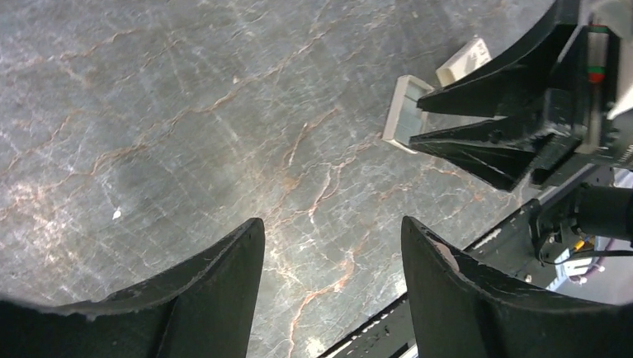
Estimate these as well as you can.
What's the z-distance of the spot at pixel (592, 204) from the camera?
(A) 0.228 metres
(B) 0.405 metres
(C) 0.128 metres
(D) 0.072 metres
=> B
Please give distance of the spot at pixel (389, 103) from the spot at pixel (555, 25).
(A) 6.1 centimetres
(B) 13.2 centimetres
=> B
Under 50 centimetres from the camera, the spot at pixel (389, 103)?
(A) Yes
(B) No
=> A
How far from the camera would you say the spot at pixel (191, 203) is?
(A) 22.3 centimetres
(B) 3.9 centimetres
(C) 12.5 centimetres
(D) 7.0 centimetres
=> A
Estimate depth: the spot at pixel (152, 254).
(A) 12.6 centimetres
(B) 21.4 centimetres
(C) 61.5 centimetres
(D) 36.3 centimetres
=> B
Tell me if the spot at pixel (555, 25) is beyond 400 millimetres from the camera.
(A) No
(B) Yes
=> A
